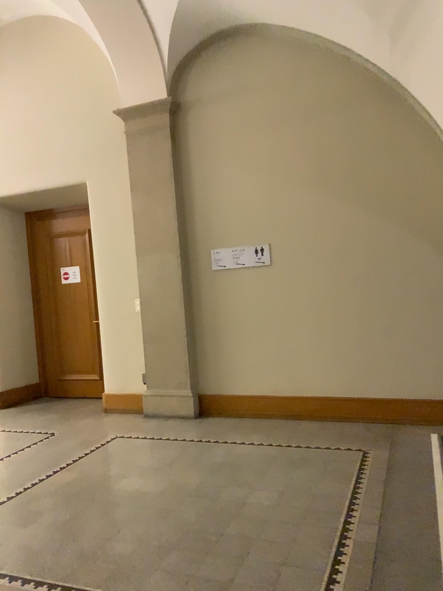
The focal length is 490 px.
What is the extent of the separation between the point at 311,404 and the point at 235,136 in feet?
9.03

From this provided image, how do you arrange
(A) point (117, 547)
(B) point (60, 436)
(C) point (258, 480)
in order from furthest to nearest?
(B) point (60, 436) > (C) point (258, 480) > (A) point (117, 547)

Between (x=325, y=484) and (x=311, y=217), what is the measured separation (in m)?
2.46

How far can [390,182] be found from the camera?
4.39m

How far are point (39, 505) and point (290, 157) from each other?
3.61 metres

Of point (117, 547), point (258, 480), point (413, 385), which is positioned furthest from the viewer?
point (413, 385)

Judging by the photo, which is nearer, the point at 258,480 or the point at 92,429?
the point at 258,480

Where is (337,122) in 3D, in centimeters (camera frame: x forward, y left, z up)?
(455, -108, 155)

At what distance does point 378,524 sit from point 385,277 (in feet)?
7.68

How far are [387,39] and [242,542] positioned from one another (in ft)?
11.2

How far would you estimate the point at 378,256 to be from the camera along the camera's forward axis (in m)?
4.47

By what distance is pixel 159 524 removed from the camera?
2.87 m

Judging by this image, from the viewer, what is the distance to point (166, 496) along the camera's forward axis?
3230 mm

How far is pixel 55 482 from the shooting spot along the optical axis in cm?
357

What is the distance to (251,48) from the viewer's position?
480cm

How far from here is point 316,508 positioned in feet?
9.59

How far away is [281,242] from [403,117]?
154 cm

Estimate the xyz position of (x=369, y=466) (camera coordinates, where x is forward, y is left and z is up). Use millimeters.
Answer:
(3457, -1049, -1250)

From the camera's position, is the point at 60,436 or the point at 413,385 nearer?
the point at 413,385

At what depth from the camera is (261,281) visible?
491 cm

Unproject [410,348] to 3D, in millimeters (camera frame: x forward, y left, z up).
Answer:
(4391, -1705, -534)

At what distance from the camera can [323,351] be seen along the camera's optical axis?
4.70m

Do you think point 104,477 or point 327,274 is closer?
point 104,477
